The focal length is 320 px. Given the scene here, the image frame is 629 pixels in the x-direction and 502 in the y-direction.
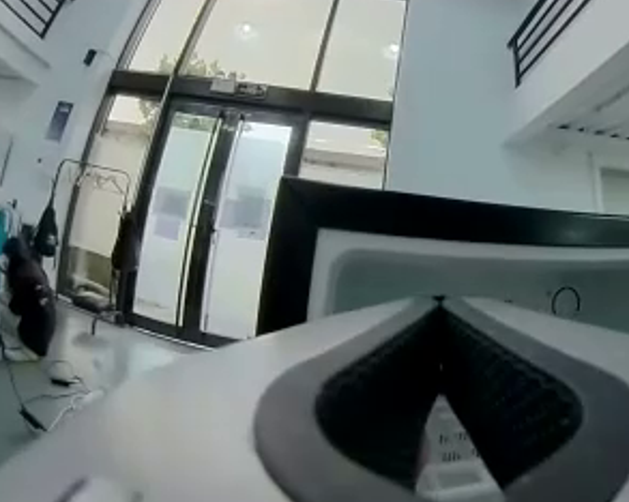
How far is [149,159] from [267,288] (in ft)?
12.45

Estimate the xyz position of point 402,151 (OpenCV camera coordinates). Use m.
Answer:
(0.778, -0.896, 2.814)

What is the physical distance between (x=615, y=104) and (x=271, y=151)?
10.917 ft

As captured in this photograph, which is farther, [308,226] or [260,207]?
[260,207]

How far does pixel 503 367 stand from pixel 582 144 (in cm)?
374.4

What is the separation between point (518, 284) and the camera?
33.8cm

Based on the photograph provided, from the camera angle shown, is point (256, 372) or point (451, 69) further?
point (451, 69)

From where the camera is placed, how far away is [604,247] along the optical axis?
141 mm

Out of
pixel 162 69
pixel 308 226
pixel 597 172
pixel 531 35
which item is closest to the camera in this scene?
pixel 308 226

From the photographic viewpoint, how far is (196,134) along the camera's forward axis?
3.40m

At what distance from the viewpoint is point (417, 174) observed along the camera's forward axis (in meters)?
2.79

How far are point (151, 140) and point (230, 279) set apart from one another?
5.393 ft

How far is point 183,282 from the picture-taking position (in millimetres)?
3416

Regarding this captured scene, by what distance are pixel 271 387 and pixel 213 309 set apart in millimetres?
3483

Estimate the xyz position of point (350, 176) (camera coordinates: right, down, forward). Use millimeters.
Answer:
(336, -710, 3156)

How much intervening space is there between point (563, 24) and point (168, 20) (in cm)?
437.8

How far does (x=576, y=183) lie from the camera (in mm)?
2519

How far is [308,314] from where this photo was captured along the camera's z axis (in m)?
0.15

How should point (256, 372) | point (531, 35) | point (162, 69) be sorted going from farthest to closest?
point (162, 69) → point (531, 35) → point (256, 372)

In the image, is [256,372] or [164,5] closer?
[256,372]

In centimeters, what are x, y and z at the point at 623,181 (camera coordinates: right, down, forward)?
(339.6, -54.5, 251.0)

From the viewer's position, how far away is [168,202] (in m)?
3.44

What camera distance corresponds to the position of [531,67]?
2.14 metres
